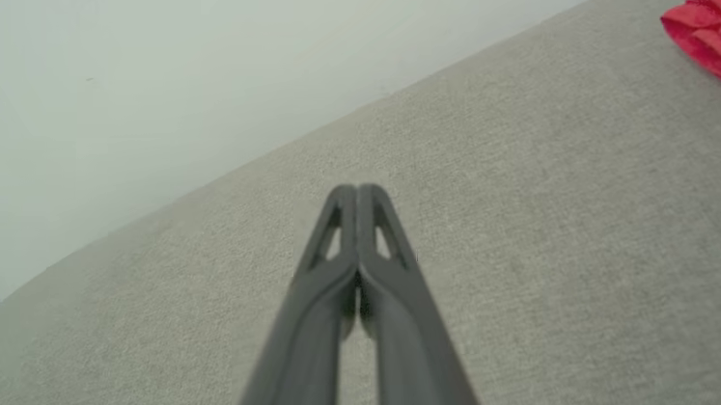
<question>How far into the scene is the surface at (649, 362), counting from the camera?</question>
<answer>17.5 cm</answer>
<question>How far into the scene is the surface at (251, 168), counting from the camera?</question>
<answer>52.4 cm</answer>
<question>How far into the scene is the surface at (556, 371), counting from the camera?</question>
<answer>18.9 cm</answer>
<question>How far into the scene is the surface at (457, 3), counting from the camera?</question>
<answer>58.0 cm</answer>
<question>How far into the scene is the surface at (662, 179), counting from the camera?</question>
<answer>22.4 cm</answer>
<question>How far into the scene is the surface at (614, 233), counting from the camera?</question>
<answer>21.6 cm</answer>
